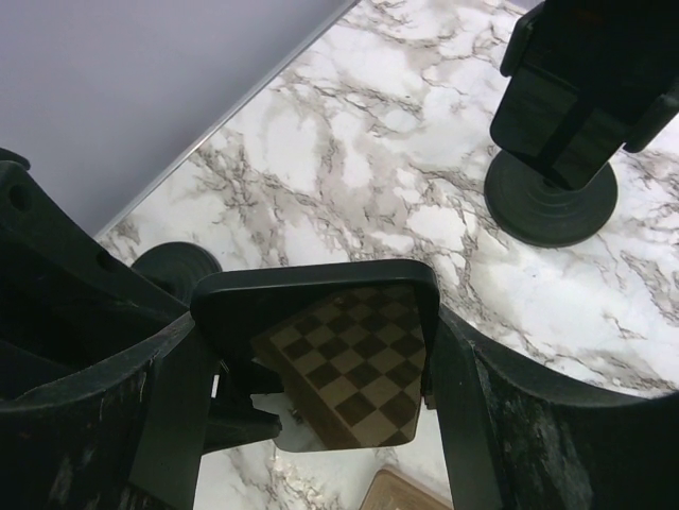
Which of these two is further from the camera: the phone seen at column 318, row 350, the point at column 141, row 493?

The phone seen at column 318, row 350 is further.

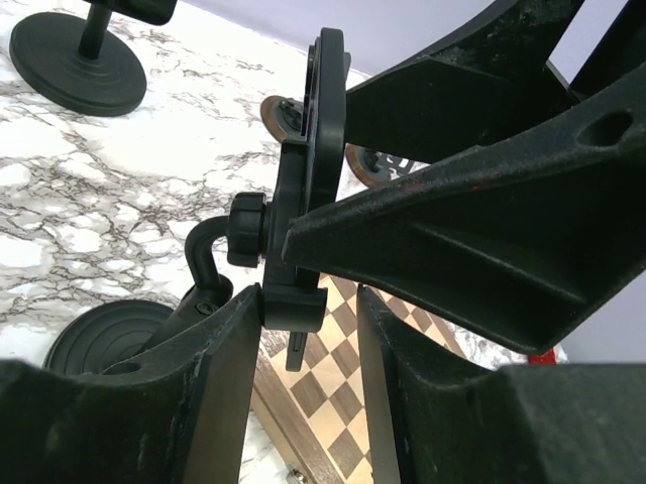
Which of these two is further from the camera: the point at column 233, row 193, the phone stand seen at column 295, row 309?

The point at column 233, row 193 is further.

